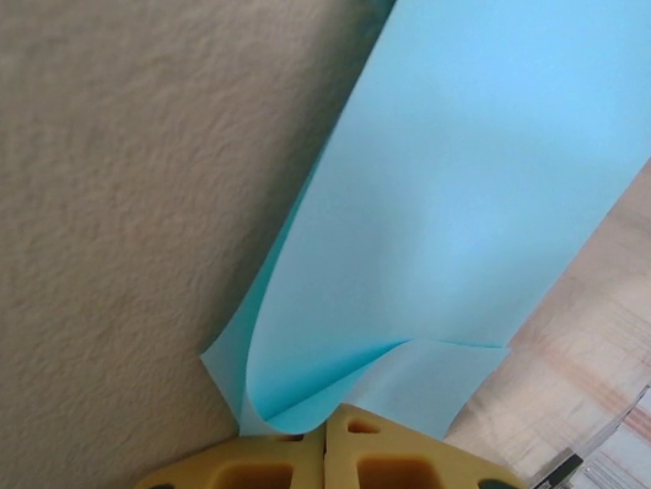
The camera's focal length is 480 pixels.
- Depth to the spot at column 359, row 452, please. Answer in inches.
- approximately 2.8in
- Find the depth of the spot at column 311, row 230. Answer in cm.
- approximately 6.2cm
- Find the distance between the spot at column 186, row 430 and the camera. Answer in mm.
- approximately 69mm
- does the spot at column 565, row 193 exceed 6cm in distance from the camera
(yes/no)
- yes
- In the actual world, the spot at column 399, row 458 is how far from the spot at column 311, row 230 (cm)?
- approximately 3.7cm
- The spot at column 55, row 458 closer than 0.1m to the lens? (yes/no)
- yes
